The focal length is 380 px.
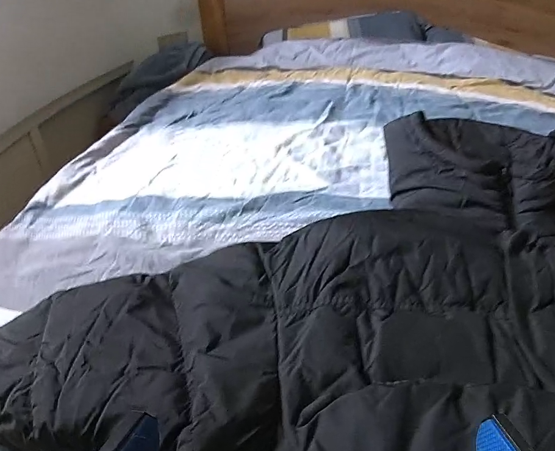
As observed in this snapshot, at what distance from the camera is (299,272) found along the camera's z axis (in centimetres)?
34.9

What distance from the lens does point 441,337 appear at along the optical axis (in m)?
0.276

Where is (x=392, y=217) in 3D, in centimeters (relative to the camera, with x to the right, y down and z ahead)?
(12.2, -1.1, 39.1)

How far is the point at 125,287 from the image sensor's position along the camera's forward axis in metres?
0.345

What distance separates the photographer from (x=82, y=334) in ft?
0.963

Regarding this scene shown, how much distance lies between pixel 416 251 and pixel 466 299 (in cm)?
6.8

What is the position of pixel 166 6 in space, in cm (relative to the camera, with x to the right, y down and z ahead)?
(-57.4, -114.2, 163.1)

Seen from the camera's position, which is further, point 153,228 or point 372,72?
point 372,72

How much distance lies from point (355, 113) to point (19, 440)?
33.44 inches

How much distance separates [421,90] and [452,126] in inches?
19.89

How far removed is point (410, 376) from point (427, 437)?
5.9 centimetres

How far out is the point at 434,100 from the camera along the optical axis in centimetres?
93.8

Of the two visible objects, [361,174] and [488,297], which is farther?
[361,174]

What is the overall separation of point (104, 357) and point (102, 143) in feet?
2.423

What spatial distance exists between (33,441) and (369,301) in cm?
31.4

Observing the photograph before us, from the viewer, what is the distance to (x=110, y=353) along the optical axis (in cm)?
27.6

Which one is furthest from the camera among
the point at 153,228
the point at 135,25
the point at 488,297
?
the point at 135,25

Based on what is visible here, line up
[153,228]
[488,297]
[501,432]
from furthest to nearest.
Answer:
[153,228] > [488,297] > [501,432]

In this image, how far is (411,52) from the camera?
1.281m

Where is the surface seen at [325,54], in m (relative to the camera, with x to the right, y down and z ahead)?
(0.164, -0.665, 1.330)

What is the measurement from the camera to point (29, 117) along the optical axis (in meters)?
1.209

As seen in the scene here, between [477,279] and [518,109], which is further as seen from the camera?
[518,109]

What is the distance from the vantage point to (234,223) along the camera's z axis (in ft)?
1.662
